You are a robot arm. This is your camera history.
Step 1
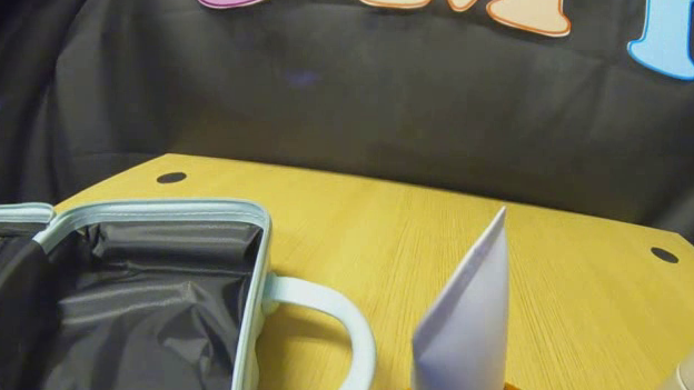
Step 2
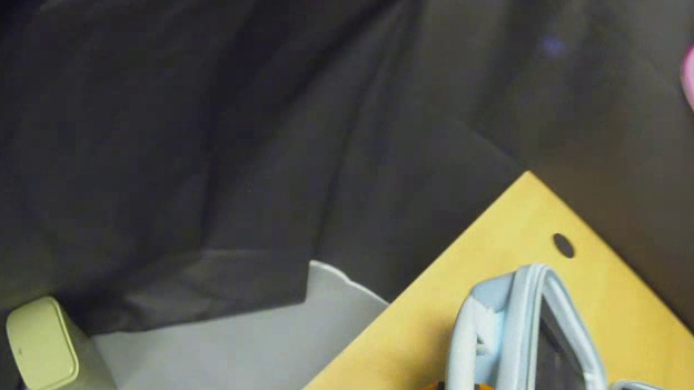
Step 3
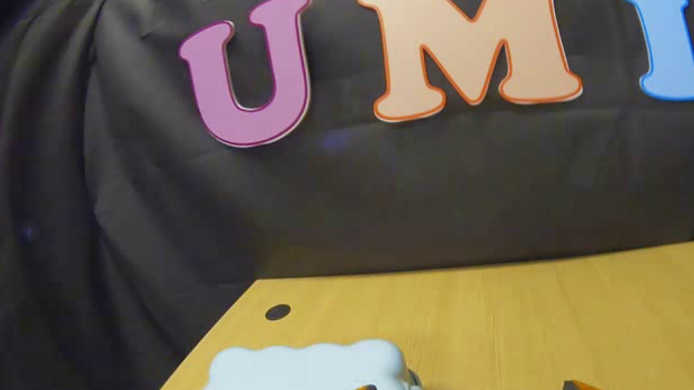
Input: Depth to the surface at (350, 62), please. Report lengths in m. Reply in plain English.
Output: Around 0.581 metres.
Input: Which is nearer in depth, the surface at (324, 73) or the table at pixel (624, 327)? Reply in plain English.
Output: The table at pixel (624, 327).
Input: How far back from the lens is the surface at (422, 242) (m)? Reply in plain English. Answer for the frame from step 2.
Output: It's about 0.915 metres away.
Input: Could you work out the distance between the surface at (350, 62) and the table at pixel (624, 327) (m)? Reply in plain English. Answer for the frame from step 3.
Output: Looks like 0.646 metres.
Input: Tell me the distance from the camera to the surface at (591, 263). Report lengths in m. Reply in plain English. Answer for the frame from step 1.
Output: It's about 0.372 metres away.
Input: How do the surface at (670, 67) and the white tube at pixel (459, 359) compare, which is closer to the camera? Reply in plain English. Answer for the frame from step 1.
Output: Pretty sure it's the white tube at pixel (459, 359).
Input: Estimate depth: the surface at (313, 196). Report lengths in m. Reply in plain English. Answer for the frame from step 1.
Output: Close to 0.537 metres.
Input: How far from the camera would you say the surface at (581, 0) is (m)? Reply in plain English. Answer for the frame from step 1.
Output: I'd estimate 0.429 metres.
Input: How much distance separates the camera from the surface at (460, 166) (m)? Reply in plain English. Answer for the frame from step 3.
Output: Close to 0.588 metres.
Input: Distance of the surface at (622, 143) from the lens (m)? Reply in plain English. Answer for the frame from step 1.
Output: About 0.480 metres.
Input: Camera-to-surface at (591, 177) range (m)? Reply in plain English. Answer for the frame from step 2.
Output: 0.551 metres.
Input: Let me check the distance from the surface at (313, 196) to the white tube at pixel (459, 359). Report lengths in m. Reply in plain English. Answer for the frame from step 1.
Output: Close to 0.469 metres.
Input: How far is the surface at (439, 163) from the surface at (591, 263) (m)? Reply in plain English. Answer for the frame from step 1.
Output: Roughly 0.313 metres in a straight line.
